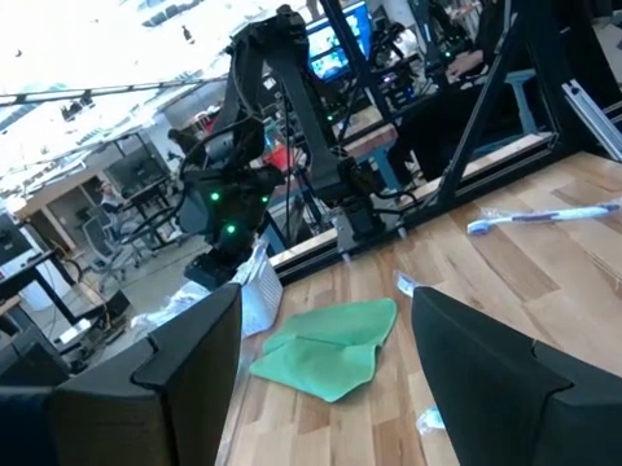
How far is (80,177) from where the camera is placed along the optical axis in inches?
196.10

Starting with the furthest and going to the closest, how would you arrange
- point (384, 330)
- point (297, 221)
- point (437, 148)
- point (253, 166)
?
point (297, 221), point (437, 148), point (253, 166), point (384, 330)

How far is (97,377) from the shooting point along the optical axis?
6.1cm

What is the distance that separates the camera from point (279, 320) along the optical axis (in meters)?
0.681

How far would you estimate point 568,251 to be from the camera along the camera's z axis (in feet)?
1.574

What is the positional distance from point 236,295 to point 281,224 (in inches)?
74.12

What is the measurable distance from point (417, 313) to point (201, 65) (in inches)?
218.03

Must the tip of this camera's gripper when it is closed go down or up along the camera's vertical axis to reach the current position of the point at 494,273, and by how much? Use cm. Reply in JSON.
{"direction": "down", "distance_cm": 2.9}

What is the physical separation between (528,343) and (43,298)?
4547mm

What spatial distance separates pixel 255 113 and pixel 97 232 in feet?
16.540

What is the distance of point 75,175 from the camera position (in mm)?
4950

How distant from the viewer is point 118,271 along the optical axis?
499.7 centimetres

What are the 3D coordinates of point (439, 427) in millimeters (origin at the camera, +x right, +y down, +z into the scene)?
(109, 166, 357)

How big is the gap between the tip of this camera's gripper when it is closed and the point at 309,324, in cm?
50.6

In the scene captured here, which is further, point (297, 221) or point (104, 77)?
point (104, 77)

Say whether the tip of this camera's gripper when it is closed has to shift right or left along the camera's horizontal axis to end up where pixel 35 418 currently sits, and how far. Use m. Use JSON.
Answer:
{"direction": "left", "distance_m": 0.029}

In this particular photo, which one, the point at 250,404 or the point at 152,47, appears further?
the point at 152,47

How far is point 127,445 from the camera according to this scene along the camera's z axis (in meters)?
0.043

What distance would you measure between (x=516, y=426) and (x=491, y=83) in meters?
0.685

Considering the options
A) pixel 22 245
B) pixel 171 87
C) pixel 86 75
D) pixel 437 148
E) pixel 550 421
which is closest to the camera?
pixel 550 421

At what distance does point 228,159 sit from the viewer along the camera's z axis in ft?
1.751

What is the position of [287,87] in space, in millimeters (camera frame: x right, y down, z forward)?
(-40, -238, 685)

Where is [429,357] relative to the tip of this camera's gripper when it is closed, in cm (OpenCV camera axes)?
(2.1, 0.8, -1.4)

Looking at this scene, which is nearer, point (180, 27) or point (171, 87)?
point (180, 27)

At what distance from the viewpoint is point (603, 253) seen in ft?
1.478

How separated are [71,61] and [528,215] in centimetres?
496.4

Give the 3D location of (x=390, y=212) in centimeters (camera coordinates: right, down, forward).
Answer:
(14.2, -3.6, 75.8)
